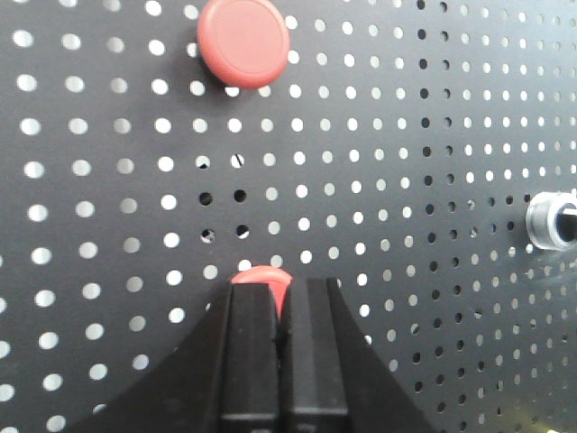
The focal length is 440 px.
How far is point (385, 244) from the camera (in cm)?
22.8
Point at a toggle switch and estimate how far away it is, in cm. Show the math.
Location: (553, 219)
Edge pixels: (551, 192), (551, 249)
Apparent size = 249 - 192 = 57 px
Actual size ≈ 3.4 cm
Depth = focal length · actual size / apparent size = 440 · 3.4 / 57 = 26.2 cm
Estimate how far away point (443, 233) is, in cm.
24.5
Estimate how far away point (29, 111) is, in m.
0.16
